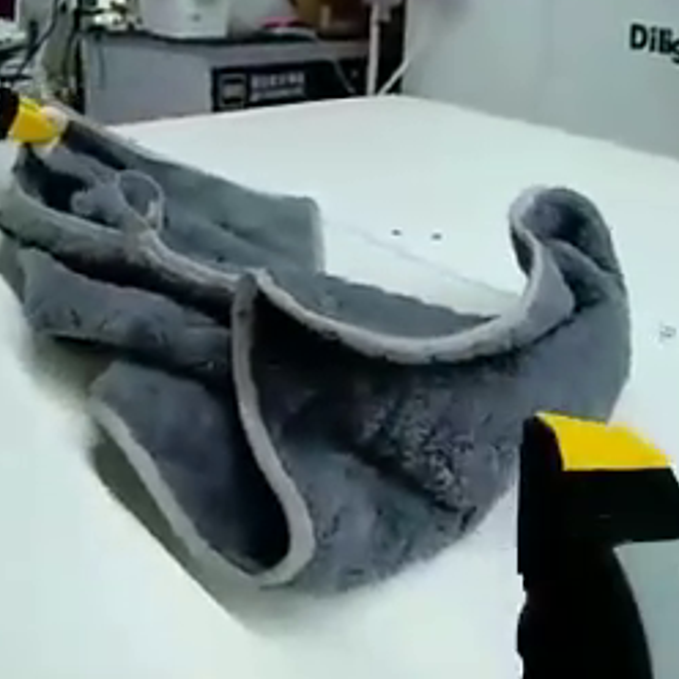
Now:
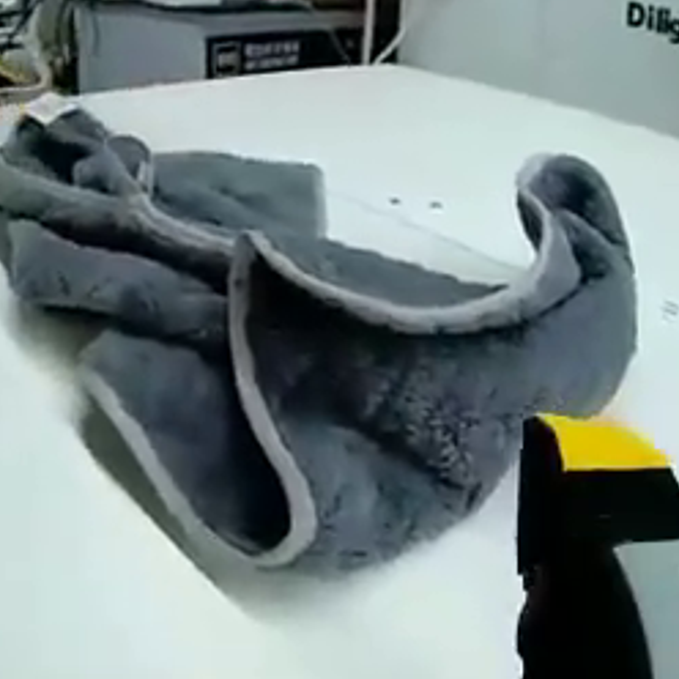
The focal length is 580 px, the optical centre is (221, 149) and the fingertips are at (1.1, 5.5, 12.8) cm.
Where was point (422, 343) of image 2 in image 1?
[417, 373]
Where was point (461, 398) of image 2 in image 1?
[455, 424]
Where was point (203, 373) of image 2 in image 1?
[209, 404]
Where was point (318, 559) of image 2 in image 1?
[317, 578]
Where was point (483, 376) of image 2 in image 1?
[477, 403]
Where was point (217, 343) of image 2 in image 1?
[222, 375]
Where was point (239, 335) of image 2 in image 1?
[243, 367]
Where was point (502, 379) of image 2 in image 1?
[496, 405]
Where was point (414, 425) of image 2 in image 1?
[410, 451]
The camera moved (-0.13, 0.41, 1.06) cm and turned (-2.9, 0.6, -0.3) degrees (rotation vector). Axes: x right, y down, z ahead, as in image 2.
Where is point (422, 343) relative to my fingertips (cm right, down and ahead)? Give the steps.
In image 1: (417, 373)
Lens distortion: too large to triangulate
Estimated depth ≈ 18.9 cm
Right of the camera ≈ 7.1 cm
Down from the camera ≈ 6.9 cm
Offset = (right, down, depth) − fingertips = (7.1, 6.9, 18.9) − (1.1, 5.5, 12.8) = (6.0, 1.4, 6.1) cm
Would the fingertips close on that exact spot? no
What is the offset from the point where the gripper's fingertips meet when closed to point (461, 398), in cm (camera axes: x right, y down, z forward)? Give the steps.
In image 1: (455, 424)
Lens distortion: too large to triangulate
Estimated depth ≈ 17.2 cm
Right of the camera ≈ 8.2 cm
Down from the camera ≈ 8.5 cm
Offset = (right, down, depth) − fingertips = (8.2, 8.5, 17.2) − (1.1, 5.5, 12.8) = (7.1, 3.0, 4.4) cm
Would the fingertips close on that exact spot? no
